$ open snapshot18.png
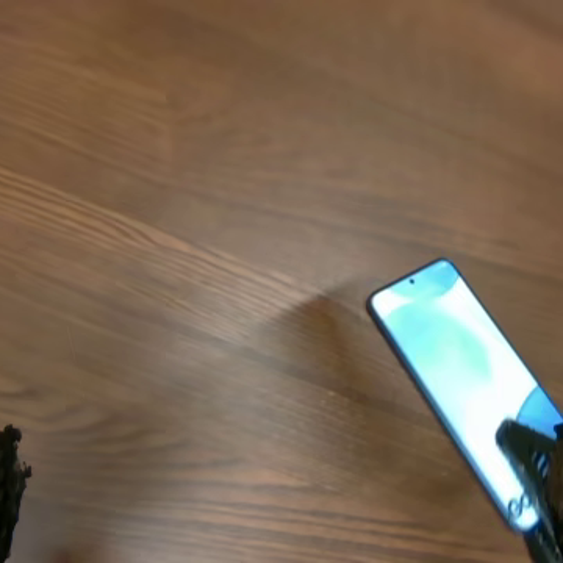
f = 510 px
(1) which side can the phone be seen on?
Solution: right
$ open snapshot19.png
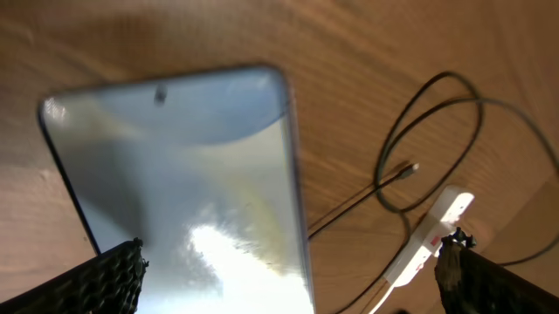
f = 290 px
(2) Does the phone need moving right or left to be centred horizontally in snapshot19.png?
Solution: right
